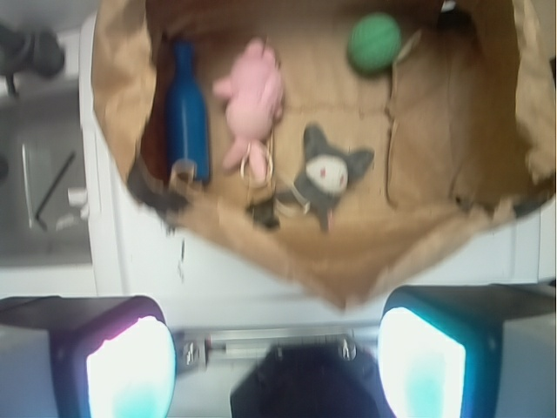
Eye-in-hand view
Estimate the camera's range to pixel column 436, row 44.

Estimated at 9.0in.

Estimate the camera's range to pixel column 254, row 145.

Estimated at 8.8in.

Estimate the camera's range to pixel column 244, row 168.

Estimated at 9.1in.

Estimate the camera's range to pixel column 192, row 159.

Estimated at 8.8in.

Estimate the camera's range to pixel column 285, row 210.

Estimated at 9.3in.

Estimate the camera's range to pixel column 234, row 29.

Estimated at 9.1in.

